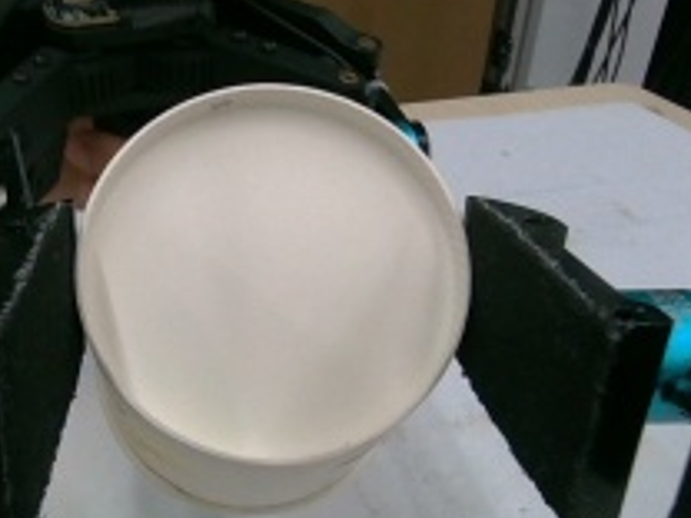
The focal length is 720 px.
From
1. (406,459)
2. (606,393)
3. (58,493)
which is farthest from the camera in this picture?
(406,459)

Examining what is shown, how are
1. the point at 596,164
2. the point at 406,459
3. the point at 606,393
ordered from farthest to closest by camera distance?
1. the point at 596,164
2. the point at 406,459
3. the point at 606,393

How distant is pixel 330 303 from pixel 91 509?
0.685 ft

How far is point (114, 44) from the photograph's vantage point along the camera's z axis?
0.652 feet

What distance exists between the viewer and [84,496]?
0.266 m

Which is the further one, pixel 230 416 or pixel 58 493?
pixel 58 493

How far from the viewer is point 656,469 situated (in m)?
0.305

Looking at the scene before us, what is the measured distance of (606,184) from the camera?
1.718 ft

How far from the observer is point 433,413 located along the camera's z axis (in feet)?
1.055

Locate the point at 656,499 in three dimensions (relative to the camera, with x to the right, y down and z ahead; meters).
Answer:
(0.115, 0.091, 0.292)

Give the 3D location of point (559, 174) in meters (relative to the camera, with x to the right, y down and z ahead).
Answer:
(0.143, -0.057, 0.535)

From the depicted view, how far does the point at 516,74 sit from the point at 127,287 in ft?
7.087

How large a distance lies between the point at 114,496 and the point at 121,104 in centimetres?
15.4

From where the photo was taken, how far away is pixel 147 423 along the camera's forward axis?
8.9cm

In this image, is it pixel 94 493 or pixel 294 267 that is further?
pixel 94 493

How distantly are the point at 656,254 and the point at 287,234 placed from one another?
0.396m

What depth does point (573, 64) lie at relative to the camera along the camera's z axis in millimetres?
2134

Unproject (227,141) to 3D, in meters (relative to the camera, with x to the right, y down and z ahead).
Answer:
(-0.016, -0.016, 0.099)

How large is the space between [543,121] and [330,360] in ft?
1.831

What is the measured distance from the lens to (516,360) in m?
0.096

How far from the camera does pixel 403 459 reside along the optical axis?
0.298 metres

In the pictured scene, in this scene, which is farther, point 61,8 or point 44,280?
point 61,8

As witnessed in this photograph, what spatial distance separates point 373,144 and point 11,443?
0.062 meters
